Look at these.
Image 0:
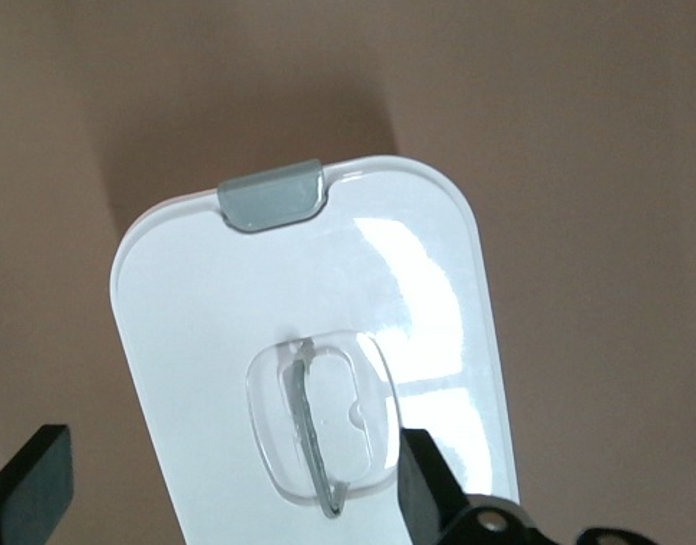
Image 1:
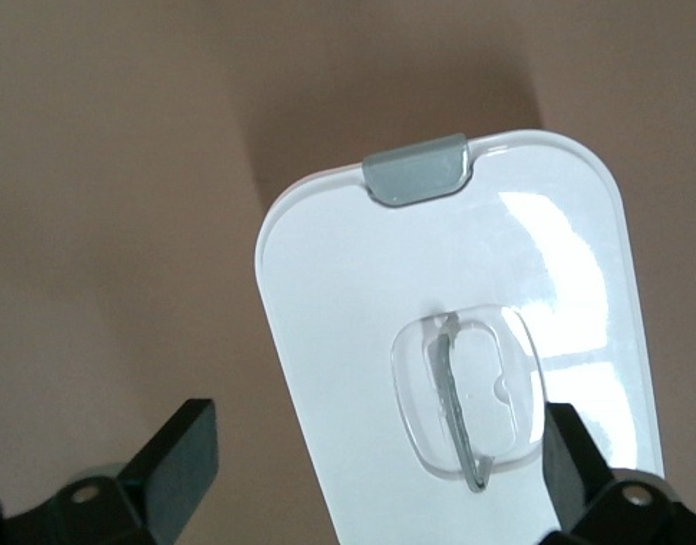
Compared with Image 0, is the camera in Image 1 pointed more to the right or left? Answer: left
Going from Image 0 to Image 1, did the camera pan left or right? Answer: left
